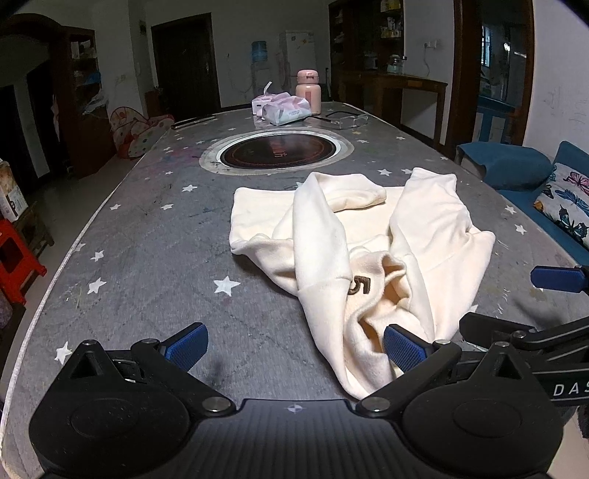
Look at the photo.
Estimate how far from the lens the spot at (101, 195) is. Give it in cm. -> About 211.5 centimeters
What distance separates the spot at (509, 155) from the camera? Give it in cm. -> About 95.4 centimeters
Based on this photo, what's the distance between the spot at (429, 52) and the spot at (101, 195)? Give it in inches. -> About 136.5 inches
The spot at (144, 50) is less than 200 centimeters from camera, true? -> No
